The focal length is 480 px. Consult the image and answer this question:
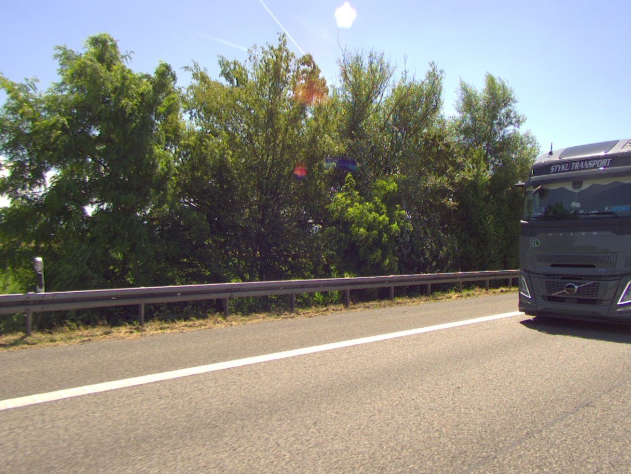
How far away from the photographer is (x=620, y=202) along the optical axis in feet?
37.4

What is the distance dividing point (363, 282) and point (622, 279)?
5.94 metres

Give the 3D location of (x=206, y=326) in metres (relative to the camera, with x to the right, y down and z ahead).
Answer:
(-2.14, 1.69, 9.22)

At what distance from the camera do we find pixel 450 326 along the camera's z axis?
955cm

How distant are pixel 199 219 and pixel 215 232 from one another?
0.59m

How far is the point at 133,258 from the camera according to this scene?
11535 mm

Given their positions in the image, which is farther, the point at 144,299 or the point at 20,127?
the point at 20,127

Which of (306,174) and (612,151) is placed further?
(306,174)

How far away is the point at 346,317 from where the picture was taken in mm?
10866

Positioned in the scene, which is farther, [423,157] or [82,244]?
[423,157]

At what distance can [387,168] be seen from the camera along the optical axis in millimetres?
20868

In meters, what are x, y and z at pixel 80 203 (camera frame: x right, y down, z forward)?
(-5.59, -0.77, 11.11)

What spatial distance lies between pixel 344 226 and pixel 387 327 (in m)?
7.49

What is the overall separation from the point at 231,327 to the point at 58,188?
531 centimetres

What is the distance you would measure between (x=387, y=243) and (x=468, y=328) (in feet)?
27.2

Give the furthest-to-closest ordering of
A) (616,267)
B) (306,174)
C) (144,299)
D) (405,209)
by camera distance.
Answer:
(405,209)
(306,174)
(616,267)
(144,299)

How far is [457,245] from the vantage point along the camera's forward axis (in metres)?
21.9

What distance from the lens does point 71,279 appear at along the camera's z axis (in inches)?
408

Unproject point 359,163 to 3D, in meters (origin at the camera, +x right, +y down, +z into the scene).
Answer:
(1.66, -2.67, 18.44)

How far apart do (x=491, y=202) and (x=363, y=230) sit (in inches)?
459

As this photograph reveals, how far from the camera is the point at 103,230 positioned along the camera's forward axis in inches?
443

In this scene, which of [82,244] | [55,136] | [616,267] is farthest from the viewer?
[82,244]

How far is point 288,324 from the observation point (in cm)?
978
